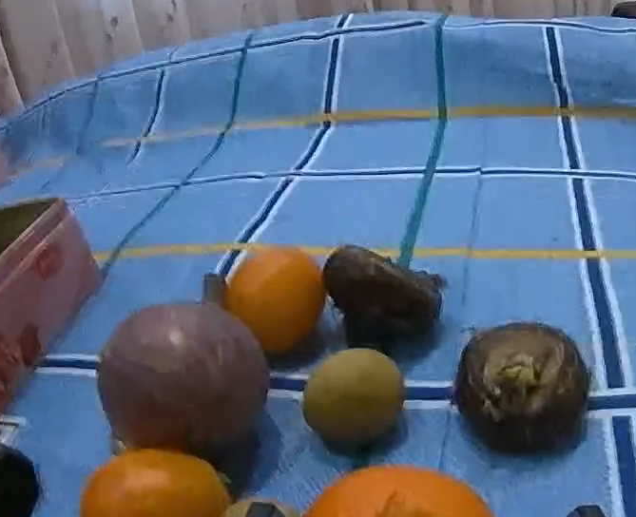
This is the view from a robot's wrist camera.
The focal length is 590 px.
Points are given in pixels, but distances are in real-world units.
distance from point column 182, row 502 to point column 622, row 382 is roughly 13.0 cm
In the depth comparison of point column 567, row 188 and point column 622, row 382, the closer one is point column 622, row 382.
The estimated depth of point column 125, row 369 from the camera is 14.8 cm.
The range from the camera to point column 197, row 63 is 45.9 cm.
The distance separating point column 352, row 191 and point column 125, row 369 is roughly 17.7 cm.
